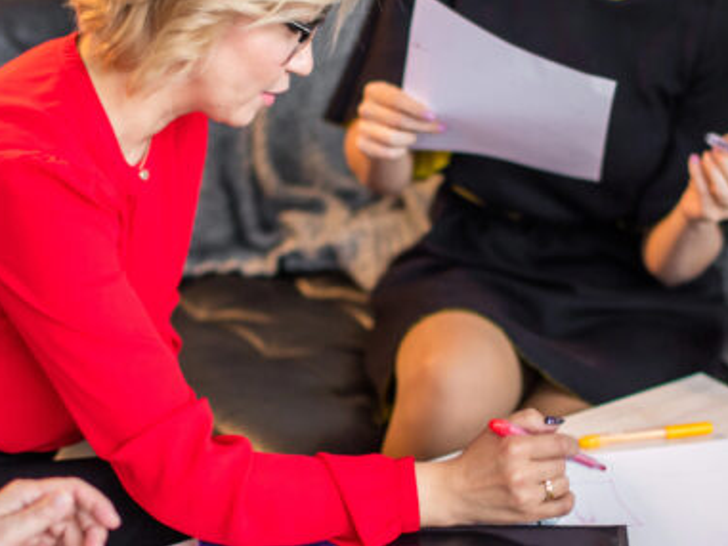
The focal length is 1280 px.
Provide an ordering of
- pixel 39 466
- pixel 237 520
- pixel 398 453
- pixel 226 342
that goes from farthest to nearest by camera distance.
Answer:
pixel 226 342 > pixel 398 453 > pixel 39 466 > pixel 237 520

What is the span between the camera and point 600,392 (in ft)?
6.12

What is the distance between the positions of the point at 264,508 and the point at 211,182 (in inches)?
56.9

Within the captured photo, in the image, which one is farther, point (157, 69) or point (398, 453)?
point (398, 453)

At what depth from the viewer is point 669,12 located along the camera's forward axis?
76.1 inches

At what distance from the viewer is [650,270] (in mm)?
1994

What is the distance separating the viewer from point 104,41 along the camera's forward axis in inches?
51.4

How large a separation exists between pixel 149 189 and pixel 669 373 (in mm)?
880

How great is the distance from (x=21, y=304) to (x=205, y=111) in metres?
0.33

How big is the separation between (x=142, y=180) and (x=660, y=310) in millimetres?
951

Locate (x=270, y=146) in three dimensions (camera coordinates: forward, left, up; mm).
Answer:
(2616, 191, 258)

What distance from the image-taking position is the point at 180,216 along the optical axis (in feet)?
4.97

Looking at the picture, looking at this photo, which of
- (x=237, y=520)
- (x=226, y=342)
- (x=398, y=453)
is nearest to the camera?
(x=237, y=520)

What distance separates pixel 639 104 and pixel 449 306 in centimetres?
42

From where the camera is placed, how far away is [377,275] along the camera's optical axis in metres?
2.43

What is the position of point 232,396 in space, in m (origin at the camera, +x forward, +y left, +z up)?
(2.08, 0.22, -0.20)

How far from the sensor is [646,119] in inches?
77.0

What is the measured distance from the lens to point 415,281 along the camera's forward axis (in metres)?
2.03

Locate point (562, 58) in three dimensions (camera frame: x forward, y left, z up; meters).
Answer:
(1.93, -0.30, 0.32)

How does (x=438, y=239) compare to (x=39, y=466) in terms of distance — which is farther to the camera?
(x=438, y=239)

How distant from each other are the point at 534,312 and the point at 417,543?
85 centimetres

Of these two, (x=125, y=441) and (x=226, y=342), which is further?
(x=226, y=342)

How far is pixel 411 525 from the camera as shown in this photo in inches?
46.8
